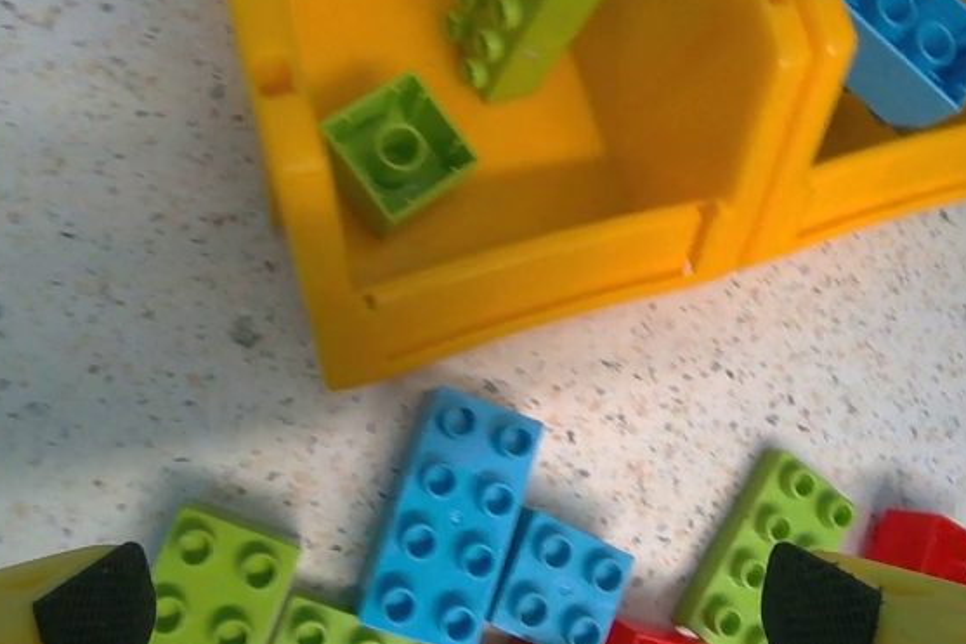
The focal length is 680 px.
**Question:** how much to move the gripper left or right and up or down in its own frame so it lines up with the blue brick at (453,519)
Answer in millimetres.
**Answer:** 1 millimeter to the left and 49 millimeters down

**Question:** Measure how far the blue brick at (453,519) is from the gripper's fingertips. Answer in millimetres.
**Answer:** approx. 82 millimeters

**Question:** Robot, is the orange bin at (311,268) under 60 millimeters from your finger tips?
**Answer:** no

